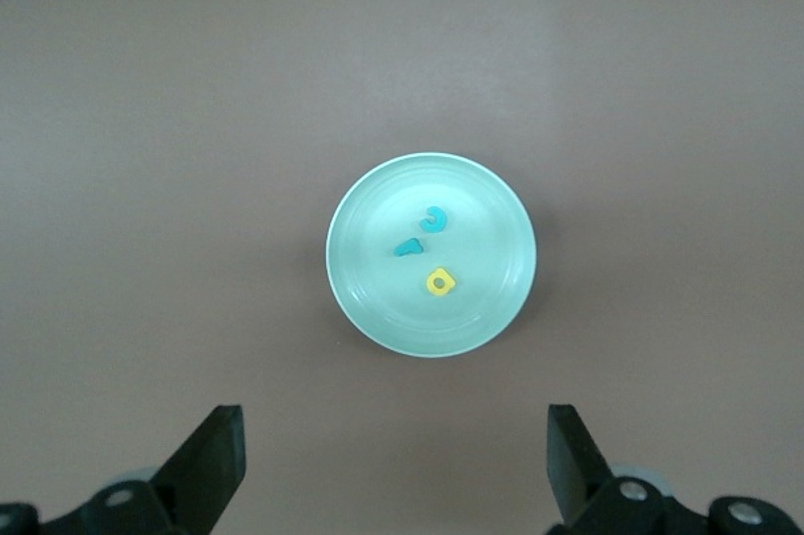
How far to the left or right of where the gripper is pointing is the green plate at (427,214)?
right 8mm
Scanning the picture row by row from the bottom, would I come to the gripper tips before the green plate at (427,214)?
yes
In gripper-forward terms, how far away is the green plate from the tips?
roughly 341mm
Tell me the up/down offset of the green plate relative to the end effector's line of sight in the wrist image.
up 39mm
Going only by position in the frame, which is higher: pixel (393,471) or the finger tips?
the finger tips
